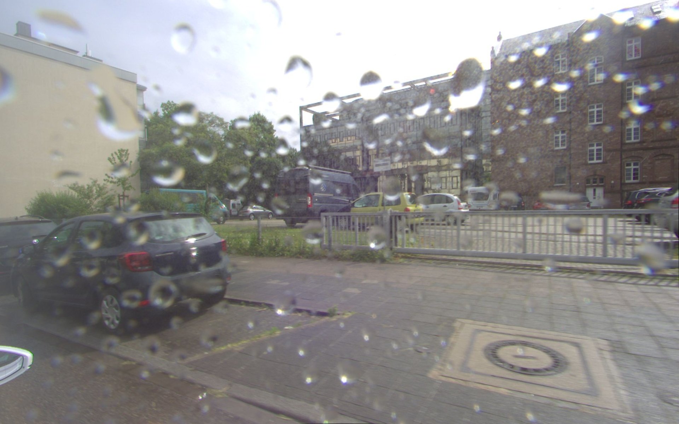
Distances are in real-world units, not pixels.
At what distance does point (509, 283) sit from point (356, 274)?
9.19 ft

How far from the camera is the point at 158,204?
1547 centimetres

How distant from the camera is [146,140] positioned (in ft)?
131

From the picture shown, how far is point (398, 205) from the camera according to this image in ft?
40.5

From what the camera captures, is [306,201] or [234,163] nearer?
[234,163]

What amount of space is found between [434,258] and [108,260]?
6537 mm

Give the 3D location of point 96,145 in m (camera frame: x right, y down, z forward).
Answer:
(-24.40, -7.03, 34.75)

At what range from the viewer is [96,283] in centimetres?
447

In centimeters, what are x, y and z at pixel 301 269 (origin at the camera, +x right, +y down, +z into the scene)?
(-86, 111, 779)

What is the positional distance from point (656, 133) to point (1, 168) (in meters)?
58.5

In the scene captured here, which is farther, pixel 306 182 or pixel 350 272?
pixel 306 182

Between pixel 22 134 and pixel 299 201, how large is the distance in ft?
100

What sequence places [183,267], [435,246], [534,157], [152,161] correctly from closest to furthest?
[183,267]
[435,246]
[152,161]
[534,157]

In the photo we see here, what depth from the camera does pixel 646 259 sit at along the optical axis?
6.22 meters

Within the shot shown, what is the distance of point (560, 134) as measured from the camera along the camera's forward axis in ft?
123

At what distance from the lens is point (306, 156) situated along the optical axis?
5594cm

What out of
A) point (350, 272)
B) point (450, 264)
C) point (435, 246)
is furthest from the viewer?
point (435, 246)

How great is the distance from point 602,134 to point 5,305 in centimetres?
4432

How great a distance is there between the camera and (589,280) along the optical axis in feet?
19.6

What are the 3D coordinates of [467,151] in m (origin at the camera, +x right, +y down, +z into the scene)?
(15.86, -8.00, 43.18)

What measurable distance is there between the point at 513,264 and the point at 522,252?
1.21 meters

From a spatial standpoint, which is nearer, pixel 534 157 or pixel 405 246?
pixel 405 246

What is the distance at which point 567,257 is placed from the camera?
6866mm
